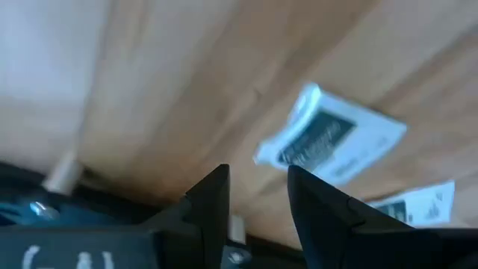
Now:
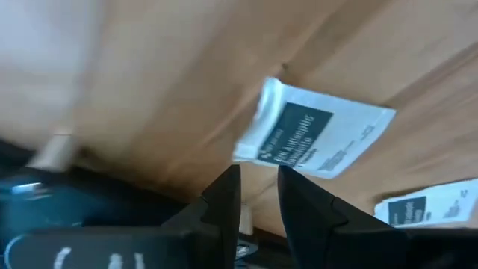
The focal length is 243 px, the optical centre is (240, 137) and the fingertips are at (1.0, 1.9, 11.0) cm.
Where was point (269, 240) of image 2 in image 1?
[265, 247]
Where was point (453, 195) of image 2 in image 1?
[430, 198]
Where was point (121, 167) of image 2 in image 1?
[122, 184]
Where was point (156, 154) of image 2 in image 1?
[156, 169]
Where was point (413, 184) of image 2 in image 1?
[393, 190]
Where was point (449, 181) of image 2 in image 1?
[425, 186]
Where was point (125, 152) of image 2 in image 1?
[127, 169]
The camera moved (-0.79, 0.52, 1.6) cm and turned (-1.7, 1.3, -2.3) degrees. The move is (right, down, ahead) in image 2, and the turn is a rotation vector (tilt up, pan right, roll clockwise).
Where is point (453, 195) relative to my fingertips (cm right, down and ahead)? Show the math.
In image 1: (430, 198)
Lens distortion: small
With the camera's turn undone = (430, 198) rotated by (1.7, -1.3, 2.3) degrees = (418, 197)
Disparity in x = 418 - 453 = -35 px
Pixels from centre = 418 - 240 = 178 px
Depth = (focal length · move right - pixels from centre · move ahead) / disparity = (243 · (-0.79) - 178 · 1.6) / (-35) = (-191.97 - 284.8) / (-35) = -476.77 / (-35) = 13.6 cm
Right of the camera ≈ 12.1 cm
Down from the camera ≈ 3.3 cm
Offset = (right, down, depth) - fingertips = (12.1, 3.3, 13.6) - (1.0, 1.9, 11.0) = (11.1, 1.4, 2.6) cm
Would closing now pinch that exact spot? no
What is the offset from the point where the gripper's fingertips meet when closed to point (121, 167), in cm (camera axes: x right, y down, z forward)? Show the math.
In image 1: (122, 184)
Lens distortion: small
With the camera's turn undone = (122, 184) rotated by (1.7, -1.3, 2.3) degrees = (114, 172)
Disparity in x = 114 - 121 = -7 px, too small to triangulate
Depth by eye ≈ 11.8 cm
Right of the camera = (x - centre x) · depth / focal length = (121 - 240) · 11.8 / 243 = -5.8 cm
Down from the camera = (y - centre y) · depth / focal length = (167 - 137) · 11.8 / 243 = 1.5 cm
Offset = (right, down, depth) - fingertips = (-5.8, 1.5, 11.8) - (1.0, 1.9, 11.0) = (-6.8, -0.4, 0.8) cm
Would closing now pinch that exact spot? no
